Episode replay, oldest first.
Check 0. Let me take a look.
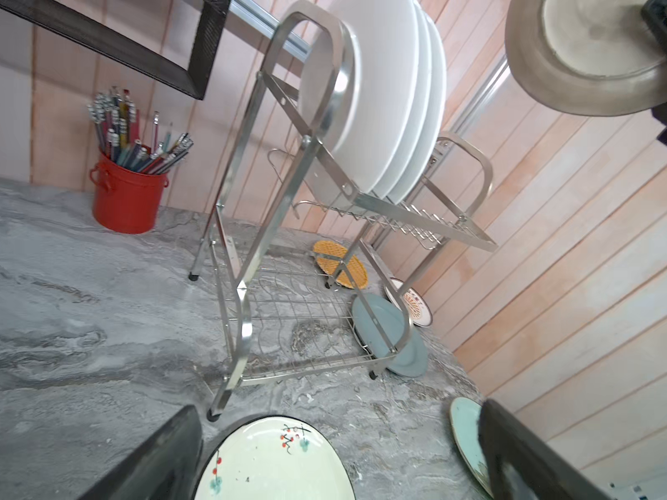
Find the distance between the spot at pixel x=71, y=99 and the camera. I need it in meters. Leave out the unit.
0.452
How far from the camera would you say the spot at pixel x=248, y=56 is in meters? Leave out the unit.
0.537
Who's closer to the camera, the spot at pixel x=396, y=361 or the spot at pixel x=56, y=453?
spot at pixel x=56, y=453
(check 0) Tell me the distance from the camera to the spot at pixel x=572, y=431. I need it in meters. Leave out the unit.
0.650
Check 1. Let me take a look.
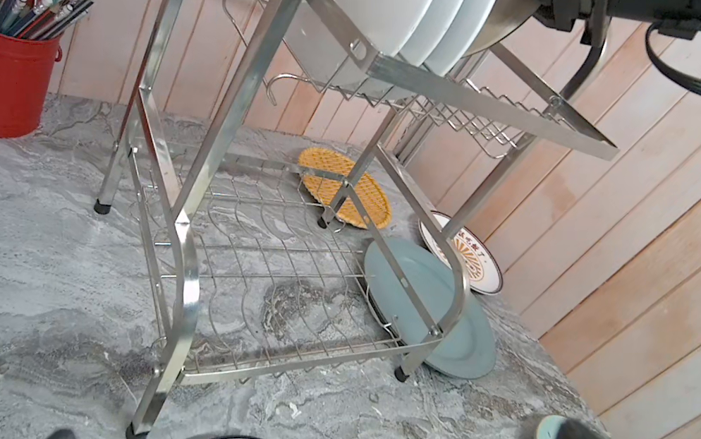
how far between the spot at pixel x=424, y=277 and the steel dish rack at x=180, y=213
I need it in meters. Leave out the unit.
0.508
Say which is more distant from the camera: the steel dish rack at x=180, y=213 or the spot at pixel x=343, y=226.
spot at pixel x=343, y=226
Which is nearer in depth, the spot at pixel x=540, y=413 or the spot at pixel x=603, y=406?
spot at pixel x=540, y=413
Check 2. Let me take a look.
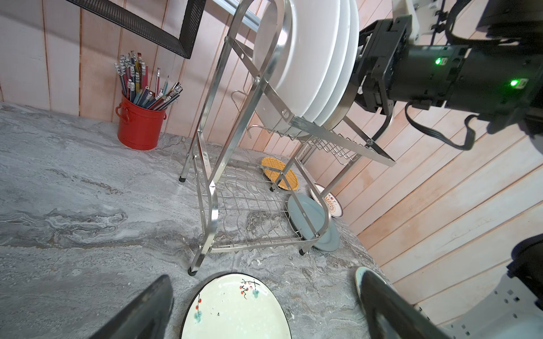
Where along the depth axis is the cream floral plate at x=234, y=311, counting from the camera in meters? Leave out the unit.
0.346
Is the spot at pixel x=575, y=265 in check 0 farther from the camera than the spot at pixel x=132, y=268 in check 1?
Yes.
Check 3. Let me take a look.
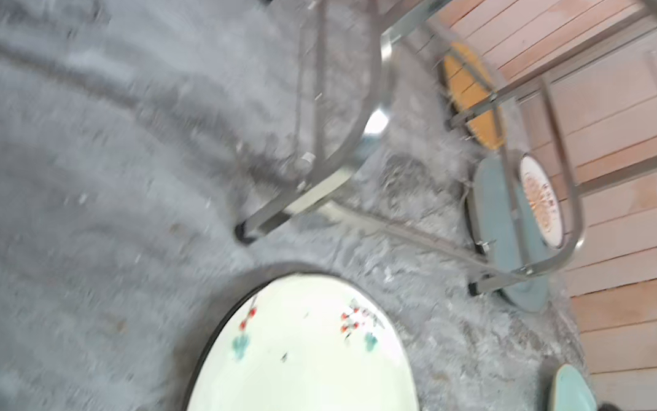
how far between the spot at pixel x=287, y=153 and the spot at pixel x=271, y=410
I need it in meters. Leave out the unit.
0.186
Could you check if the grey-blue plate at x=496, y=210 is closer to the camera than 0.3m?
No.
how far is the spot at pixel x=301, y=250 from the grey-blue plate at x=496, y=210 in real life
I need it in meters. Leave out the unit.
0.348
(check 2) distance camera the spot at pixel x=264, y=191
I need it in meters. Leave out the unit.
0.663
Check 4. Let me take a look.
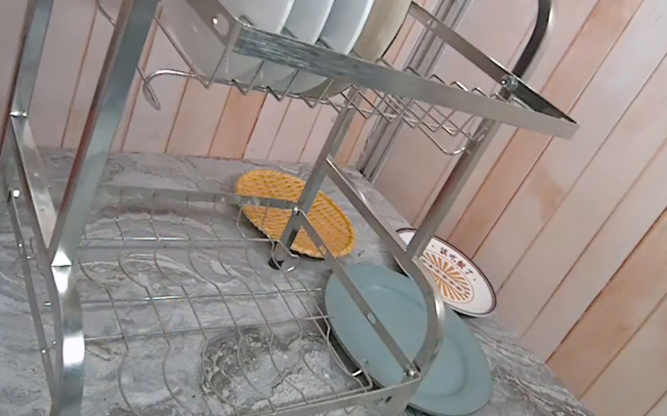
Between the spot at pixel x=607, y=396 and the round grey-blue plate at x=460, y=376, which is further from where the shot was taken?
spot at pixel x=607, y=396
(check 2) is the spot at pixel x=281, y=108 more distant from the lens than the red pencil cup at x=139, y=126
No.
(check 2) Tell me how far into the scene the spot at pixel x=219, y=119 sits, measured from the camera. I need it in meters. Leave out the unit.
0.692
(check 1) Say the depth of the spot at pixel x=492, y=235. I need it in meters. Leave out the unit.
0.970
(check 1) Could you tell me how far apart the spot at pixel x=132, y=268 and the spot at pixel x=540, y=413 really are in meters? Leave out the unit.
0.567
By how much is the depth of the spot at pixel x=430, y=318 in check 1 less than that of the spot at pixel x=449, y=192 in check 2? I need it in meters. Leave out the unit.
0.108
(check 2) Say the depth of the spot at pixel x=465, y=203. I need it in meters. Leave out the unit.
0.622
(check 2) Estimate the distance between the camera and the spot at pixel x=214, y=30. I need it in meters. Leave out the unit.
0.515
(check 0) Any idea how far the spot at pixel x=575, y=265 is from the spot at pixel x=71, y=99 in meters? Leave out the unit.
1.064
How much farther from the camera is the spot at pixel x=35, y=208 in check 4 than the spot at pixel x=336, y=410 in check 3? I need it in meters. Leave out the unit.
0.058
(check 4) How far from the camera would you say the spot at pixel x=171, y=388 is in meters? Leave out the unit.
0.503
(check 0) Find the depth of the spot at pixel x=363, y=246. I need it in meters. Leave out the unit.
0.616
